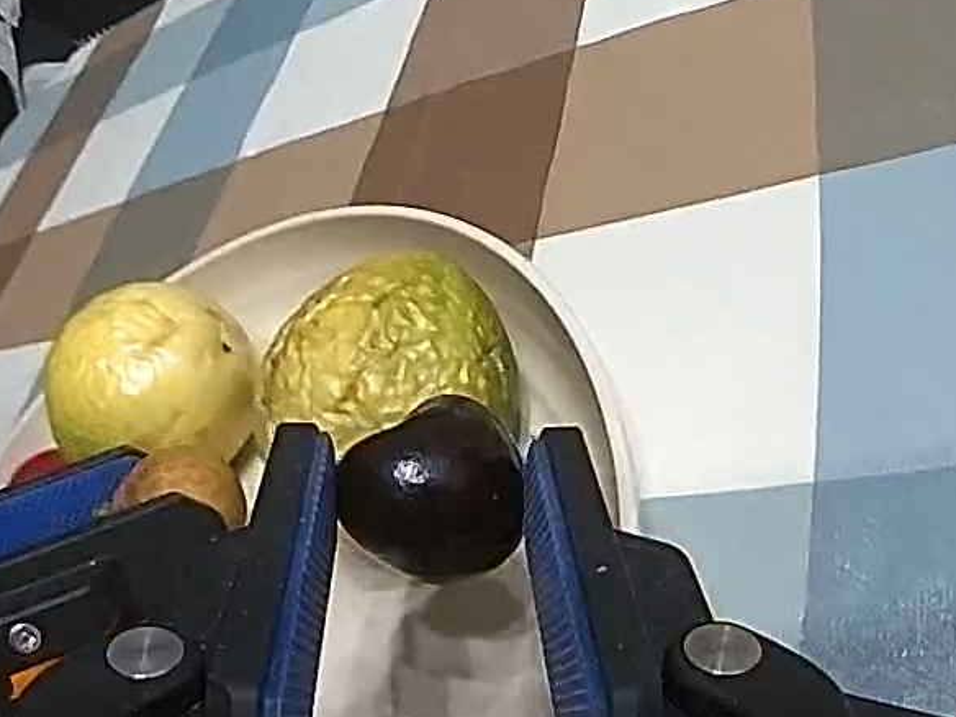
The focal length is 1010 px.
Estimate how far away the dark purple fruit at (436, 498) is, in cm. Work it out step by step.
Physical size ≈ 2.1 cm
Endpoints: (394, 426), (480, 575)
Size in pixels = √((480 - 394)² + (575 - 426)²) = 172 px
Distance = focal length · physical size / size in pixels = 1010 · 2.1 / 172 = 12.3 cm
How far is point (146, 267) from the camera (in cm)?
32.9
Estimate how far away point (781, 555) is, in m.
0.142
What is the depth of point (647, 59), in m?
0.240
